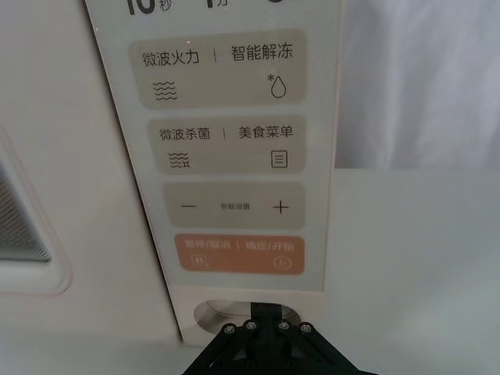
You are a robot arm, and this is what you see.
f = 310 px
- less depth (the wide cream button at (x=212, y=315) vs the orange key at (x=238, y=255)): the orange key
- length of the orange key at (x=238, y=255): 5.8 cm
